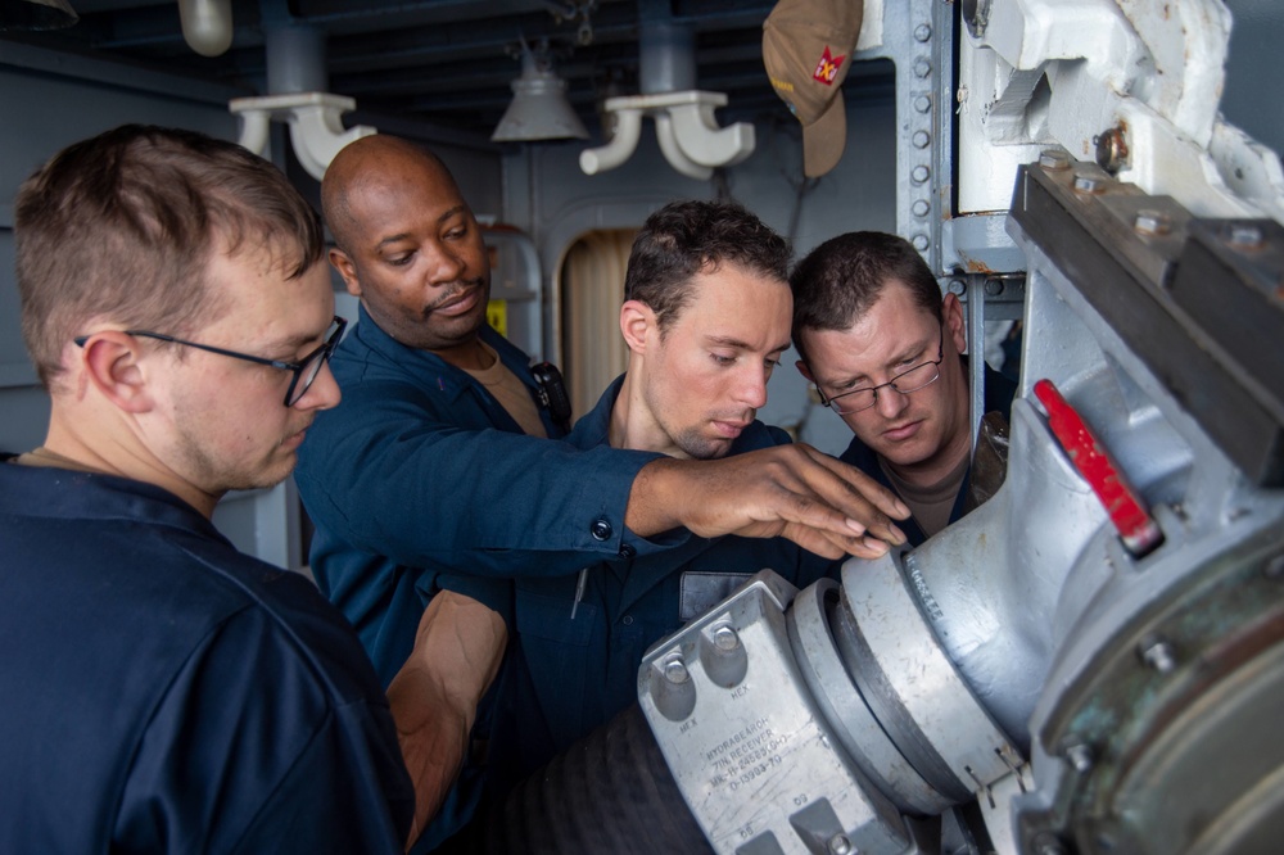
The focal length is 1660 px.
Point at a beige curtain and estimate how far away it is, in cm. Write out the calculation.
Pixel: (593, 315)
Endpoints: (582, 415), (601, 231)
Apparent span = √((601 - 582)² + (415 - 231)²) = 185 px
Actual span ≈ 46.2 cm
Depth = focal length · actual span / apparent span = 1660 · 46.2 / 185 = 414.6 cm
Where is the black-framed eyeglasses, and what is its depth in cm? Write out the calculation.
Pixel: (297, 369)
Endpoints: (76, 338), (322, 363)
Apparent span = √((322 - 76)² + (363 - 338)²) = 247 px
Actual span ≈ 15.1 cm
Depth = focal length · actual span / apparent span = 1660 · 15.1 / 247 = 101.5 cm
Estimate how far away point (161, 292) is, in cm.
94.0
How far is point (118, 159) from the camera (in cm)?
95.9
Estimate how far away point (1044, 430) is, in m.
0.878
